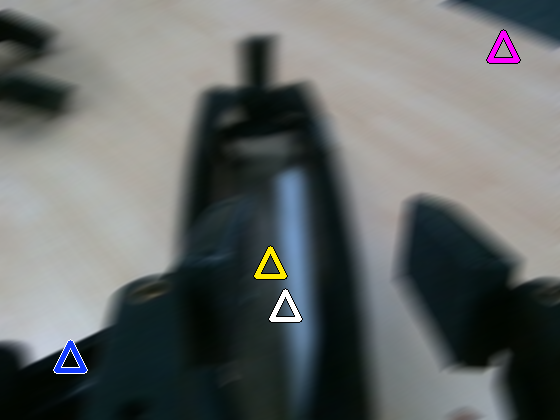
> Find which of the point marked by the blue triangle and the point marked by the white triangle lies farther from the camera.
the point marked by the white triangle
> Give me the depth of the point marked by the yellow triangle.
22.5 cm
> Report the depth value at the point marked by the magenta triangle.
33.9 cm
